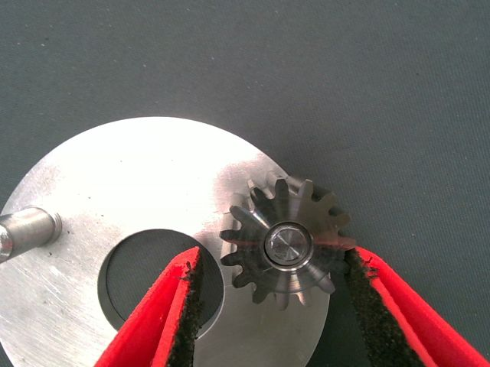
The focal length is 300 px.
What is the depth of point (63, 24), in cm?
11.2
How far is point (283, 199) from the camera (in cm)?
8.5
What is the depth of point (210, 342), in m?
0.12
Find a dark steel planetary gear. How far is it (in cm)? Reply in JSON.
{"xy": [288, 241], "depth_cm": 8.5}
